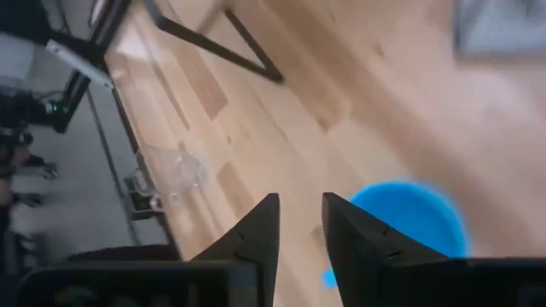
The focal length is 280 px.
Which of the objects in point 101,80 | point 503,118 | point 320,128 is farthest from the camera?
point 101,80

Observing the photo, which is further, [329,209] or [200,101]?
[200,101]

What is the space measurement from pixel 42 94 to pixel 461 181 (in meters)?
0.937

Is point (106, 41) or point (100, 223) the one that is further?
point (100, 223)

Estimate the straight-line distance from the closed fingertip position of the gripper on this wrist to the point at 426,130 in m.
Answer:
0.213

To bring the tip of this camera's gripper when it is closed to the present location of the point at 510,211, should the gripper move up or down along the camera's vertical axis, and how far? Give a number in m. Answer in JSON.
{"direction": "down", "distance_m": 0.028}

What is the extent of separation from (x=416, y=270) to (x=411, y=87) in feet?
0.884

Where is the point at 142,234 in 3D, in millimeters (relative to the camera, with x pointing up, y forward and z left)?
(-559, 1954, 934)

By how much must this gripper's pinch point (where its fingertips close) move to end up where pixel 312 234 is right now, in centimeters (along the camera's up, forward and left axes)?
(-7.5, 21.9, -3.5)

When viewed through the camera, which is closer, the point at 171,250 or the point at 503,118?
the point at 503,118

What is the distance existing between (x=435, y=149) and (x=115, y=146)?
2465 mm

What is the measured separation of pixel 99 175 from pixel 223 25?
2430 millimetres

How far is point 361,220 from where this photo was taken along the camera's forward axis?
79 millimetres

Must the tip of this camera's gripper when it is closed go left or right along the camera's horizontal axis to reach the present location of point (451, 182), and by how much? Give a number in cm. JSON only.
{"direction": "right", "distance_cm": 15.2}

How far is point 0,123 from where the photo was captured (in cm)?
67.2

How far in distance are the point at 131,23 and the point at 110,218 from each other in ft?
6.671

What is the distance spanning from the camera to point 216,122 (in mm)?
434

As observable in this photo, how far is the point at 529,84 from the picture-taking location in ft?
0.739

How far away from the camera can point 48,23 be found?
22.85 inches

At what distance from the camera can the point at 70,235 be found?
2602 mm

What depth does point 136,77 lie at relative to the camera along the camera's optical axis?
0.583m

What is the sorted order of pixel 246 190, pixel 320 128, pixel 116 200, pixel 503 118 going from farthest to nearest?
pixel 116 200, pixel 246 190, pixel 320 128, pixel 503 118

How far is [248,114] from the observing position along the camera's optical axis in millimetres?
397

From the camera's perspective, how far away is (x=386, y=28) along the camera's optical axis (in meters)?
0.294

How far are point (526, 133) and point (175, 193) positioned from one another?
46.4 cm

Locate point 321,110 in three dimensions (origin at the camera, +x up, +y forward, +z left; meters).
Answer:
(0.054, 0.332, -0.057)

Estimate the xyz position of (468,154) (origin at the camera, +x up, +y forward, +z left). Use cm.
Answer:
(0.0, 24.6, -17.4)
